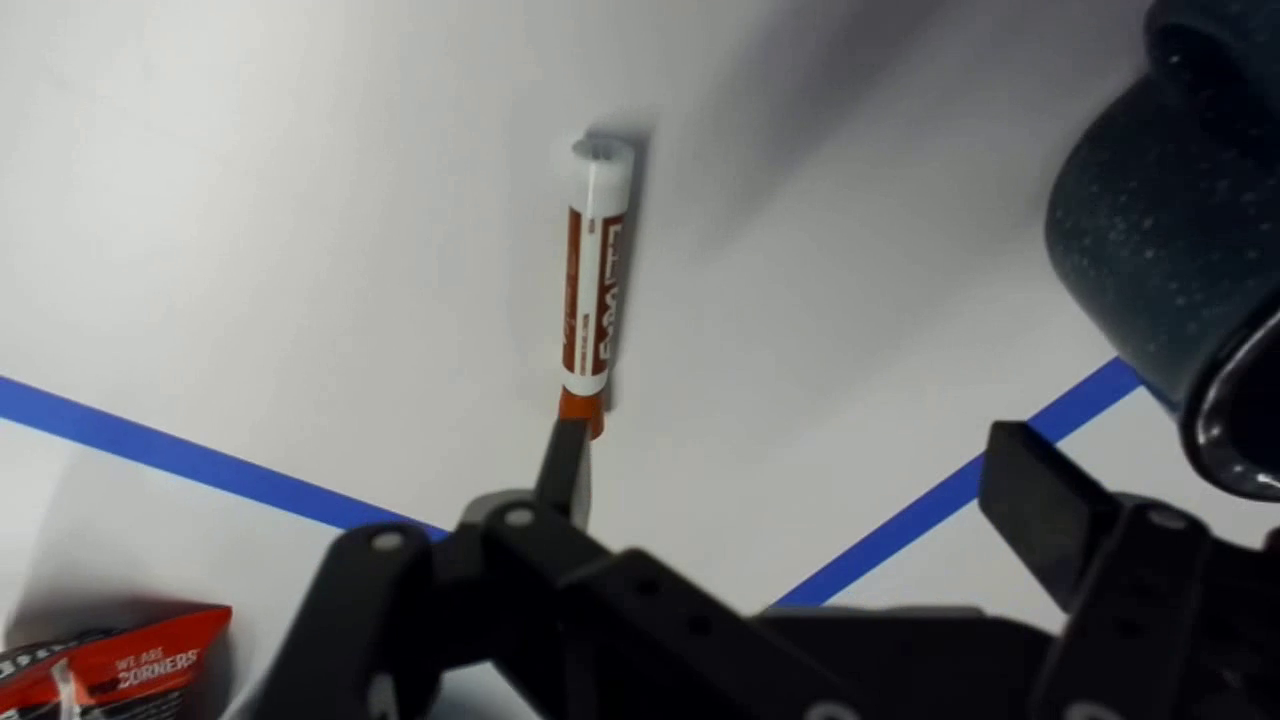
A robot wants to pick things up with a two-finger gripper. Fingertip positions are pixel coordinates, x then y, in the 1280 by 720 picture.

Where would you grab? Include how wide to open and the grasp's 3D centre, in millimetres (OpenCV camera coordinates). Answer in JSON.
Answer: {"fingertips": [[532, 284], [646, 292]], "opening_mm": 39, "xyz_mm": [-19, -26, 254]}

